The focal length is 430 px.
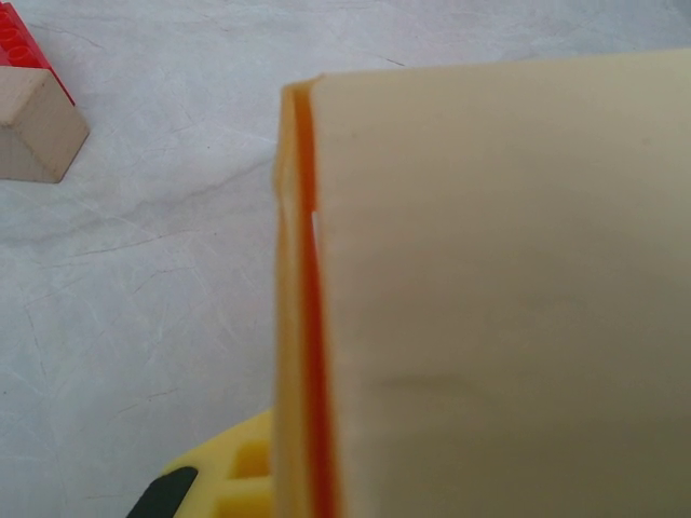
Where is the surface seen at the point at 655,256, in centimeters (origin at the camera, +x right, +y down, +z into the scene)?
(11.1, -0.1, 14.7)

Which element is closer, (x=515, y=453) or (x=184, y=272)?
(x=515, y=453)

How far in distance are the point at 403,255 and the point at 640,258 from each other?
0.083m

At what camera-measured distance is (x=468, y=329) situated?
0.423ft

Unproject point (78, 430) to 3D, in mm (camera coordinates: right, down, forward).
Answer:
(-73, 47, 117)

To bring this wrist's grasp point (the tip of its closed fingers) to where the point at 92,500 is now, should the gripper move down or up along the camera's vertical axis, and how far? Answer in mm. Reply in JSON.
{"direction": "down", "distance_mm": 26}

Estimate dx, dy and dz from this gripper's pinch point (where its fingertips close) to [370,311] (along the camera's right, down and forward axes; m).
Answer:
(0.009, -0.019, 0.042)

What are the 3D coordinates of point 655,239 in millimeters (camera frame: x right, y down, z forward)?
(114, -8, 151)

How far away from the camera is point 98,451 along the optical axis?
114mm

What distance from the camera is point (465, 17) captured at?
225 millimetres

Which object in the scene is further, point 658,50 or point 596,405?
point 658,50

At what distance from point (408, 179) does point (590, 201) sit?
6.9 cm

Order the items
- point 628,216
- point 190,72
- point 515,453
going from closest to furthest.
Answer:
point 515,453 → point 628,216 → point 190,72

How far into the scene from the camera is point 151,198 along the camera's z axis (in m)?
0.160

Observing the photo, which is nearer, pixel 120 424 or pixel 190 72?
pixel 120 424

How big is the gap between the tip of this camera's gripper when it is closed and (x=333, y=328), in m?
0.042

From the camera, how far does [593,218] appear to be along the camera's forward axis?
155 mm

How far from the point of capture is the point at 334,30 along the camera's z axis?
0.219 m

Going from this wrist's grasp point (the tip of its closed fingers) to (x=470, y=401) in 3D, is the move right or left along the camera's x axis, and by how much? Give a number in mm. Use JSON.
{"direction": "right", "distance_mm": 35}

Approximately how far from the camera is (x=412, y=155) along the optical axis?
173 millimetres

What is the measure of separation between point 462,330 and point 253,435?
78 millimetres

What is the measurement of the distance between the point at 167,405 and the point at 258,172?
0.298 feet

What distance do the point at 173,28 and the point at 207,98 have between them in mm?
64

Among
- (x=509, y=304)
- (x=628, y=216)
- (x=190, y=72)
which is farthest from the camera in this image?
(x=190, y=72)

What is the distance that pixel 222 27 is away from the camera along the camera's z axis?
22.1 cm

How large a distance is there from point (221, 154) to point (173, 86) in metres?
0.053

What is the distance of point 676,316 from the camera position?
13.5 centimetres
